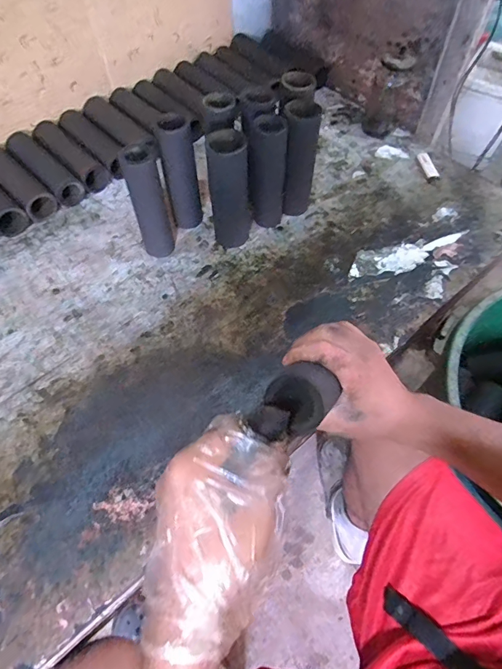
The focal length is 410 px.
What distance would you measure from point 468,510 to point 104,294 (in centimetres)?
57.8

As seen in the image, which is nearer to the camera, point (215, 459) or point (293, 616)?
point (215, 459)

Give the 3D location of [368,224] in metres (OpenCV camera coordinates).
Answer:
(0.204, -0.191, 0.715)

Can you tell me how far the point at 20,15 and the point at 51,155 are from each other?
20.3 cm

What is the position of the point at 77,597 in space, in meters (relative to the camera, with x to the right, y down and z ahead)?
(-0.176, 0.268, 0.417)

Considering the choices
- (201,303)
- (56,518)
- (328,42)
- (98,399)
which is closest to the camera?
(56,518)

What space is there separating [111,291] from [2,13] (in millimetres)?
457

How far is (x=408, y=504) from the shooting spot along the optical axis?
51.7 cm

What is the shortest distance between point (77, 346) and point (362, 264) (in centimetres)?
45.5

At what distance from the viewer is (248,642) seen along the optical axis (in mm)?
819

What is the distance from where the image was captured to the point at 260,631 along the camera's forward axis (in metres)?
0.823

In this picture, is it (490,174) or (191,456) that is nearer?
(191,456)

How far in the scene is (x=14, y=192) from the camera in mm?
693

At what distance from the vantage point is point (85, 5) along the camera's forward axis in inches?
27.49

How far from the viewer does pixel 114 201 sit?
73.8 cm

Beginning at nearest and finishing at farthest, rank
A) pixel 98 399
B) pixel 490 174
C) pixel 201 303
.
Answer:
1. pixel 98 399
2. pixel 201 303
3. pixel 490 174

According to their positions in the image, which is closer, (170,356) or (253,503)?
(253,503)

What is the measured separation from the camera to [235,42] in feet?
3.025

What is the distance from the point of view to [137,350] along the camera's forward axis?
1.899 ft

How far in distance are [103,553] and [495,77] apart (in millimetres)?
1157

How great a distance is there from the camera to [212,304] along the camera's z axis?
2.047 feet

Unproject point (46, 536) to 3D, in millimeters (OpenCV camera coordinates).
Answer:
(-223, 220, 448)

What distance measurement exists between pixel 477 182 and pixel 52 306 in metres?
0.775
